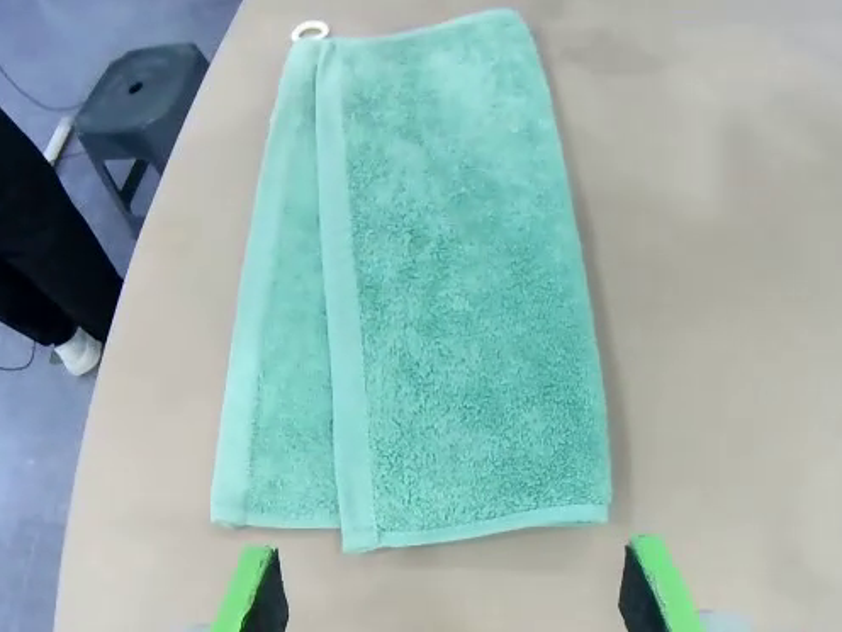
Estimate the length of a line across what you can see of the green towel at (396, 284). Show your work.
Real span ≈ 19.4 cm
Edge pixels: (240, 304), (581, 262)
Span in pixels = sqrt((581 - 240)^2 + (304 - 262)^2) = 344 px
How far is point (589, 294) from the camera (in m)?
0.326
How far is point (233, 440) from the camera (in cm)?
31.2
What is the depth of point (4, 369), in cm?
135.8
